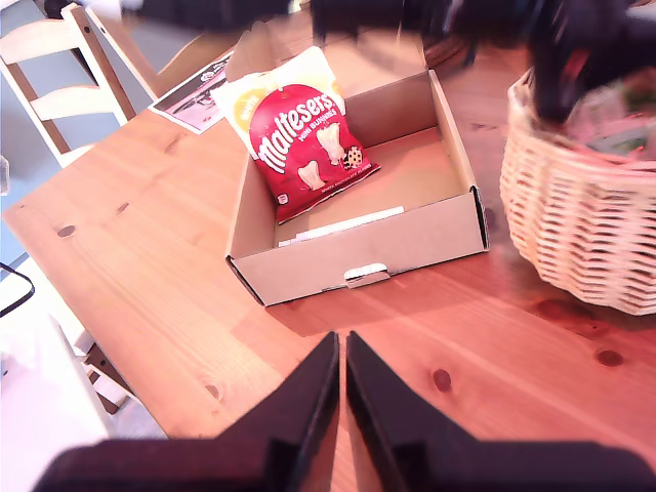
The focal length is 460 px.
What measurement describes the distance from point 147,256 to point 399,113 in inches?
12.69

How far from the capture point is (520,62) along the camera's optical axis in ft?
1.78

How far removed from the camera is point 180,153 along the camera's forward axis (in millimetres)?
680

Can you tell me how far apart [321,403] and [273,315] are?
0.32m

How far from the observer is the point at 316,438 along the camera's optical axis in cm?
8.6

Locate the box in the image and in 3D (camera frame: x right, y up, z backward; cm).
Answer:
[358, 247], at (1.8, 0.1, -35.3)

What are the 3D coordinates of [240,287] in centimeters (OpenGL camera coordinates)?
(-9.0, -3.7, -43.9)

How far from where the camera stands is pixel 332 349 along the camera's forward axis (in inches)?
4.59

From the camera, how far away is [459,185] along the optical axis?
1.412 feet

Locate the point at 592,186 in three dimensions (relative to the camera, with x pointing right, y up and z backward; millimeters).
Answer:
(127, 31, -230)

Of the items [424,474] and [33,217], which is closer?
[424,474]

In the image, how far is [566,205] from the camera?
251 millimetres

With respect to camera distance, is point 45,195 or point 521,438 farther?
point 45,195

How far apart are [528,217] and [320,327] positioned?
0.18 m

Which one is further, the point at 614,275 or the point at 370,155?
the point at 370,155

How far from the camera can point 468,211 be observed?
334 mm

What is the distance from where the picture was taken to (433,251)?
0.36 m

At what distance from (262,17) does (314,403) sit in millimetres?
195

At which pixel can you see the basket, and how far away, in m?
[585, 226], 0.251 m
